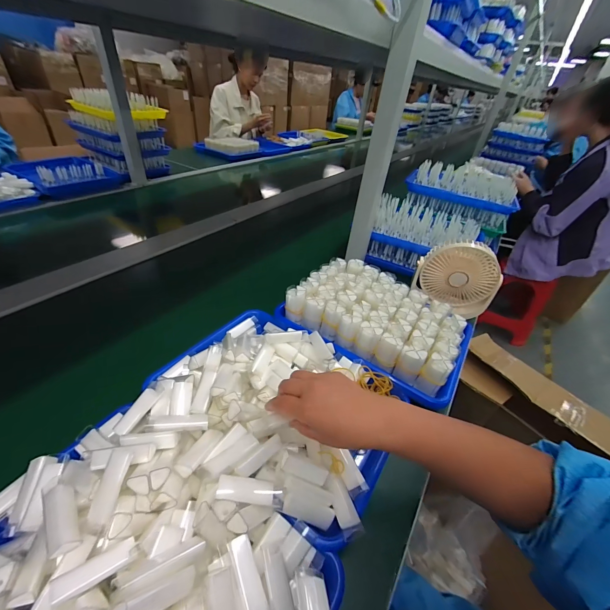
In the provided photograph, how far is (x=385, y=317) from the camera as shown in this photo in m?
0.498

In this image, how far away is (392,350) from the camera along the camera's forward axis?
1.494 ft

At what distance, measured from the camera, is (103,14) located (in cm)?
82.8

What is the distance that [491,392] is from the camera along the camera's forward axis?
79.6 centimetres

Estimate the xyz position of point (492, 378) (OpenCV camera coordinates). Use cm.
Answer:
(50.4, 19.8, 79.0)

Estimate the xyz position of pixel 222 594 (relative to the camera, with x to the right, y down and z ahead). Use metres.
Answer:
(-0.063, 0.222, 0.226)

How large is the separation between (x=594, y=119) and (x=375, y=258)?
1.155 m

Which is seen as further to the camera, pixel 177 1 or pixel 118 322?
pixel 177 1

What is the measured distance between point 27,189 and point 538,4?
2204 millimetres

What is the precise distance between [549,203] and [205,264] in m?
1.474

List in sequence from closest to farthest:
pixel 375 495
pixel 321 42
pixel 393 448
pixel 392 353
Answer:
pixel 393 448 < pixel 375 495 < pixel 392 353 < pixel 321 42

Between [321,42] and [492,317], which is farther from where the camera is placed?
[321,42]

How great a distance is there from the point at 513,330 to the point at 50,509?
1809mm

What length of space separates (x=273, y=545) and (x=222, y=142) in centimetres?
169.3

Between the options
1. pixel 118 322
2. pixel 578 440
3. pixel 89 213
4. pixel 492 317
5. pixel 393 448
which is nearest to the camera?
pixel 393 448

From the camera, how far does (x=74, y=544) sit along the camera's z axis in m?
0.242

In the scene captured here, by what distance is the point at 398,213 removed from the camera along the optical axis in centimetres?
78.7

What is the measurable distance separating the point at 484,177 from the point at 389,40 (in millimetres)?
566

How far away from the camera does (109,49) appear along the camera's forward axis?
2.858 ft

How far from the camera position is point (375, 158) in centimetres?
58.8

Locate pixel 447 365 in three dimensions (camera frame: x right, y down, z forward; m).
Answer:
(0.206, 0.088, 0.426)

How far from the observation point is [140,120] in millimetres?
1107

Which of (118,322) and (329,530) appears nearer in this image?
(329,530)
